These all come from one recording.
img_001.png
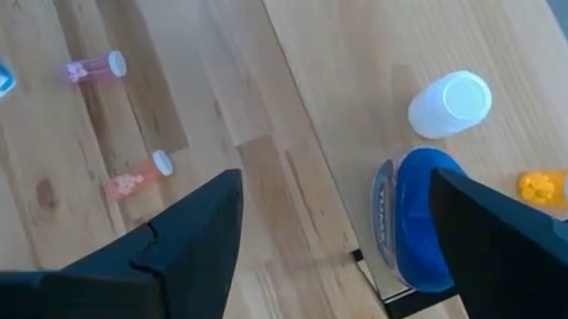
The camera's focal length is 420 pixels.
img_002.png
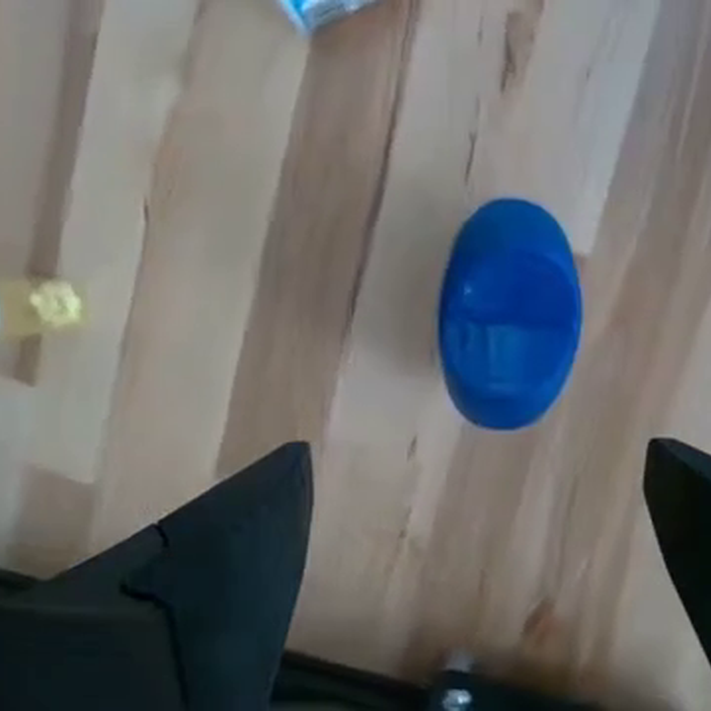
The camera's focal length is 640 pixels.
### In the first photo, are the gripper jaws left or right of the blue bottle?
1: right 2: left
2

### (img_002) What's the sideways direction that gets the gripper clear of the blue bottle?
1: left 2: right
1

